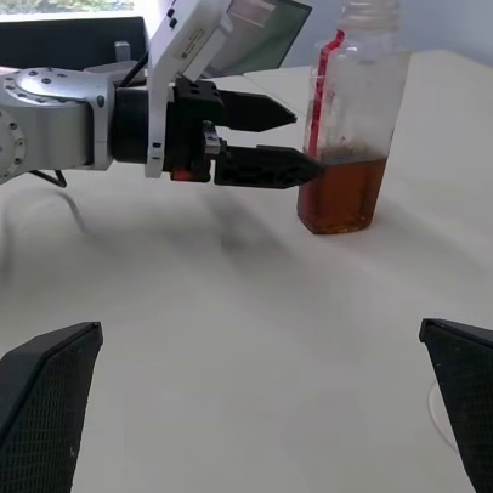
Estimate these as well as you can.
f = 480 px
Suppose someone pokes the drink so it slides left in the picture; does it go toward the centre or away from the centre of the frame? toward the centre
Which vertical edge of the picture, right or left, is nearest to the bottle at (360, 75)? right
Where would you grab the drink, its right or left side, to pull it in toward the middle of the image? left
